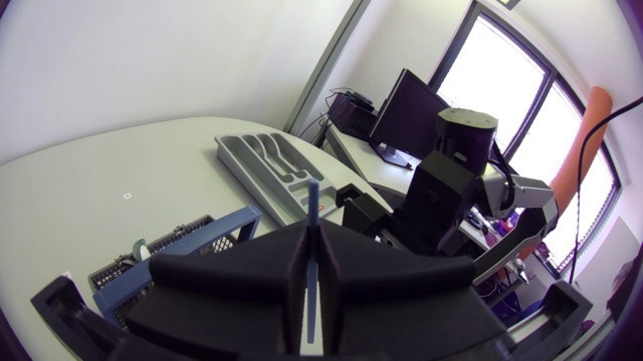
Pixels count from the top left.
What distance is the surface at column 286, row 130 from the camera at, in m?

1.061

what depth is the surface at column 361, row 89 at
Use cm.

209.7

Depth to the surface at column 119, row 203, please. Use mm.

341

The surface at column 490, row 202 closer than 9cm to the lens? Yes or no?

no

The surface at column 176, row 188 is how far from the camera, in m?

0.467

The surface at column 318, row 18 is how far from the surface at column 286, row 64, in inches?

12.1

